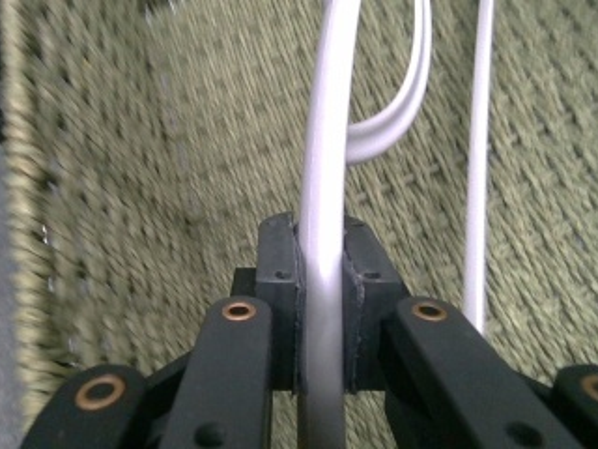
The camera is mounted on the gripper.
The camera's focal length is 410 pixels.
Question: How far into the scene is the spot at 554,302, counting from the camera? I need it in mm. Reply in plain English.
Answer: That's 175 millimeters.

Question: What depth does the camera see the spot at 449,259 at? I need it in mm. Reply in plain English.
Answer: 187 millimeters.

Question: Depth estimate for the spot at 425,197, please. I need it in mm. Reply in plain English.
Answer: Around 197 millimeters.

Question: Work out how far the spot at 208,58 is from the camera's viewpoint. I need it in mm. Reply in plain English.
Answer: That's 241 millimeters.

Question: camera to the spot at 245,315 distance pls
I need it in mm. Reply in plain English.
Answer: Estimated at 74 millimeters.

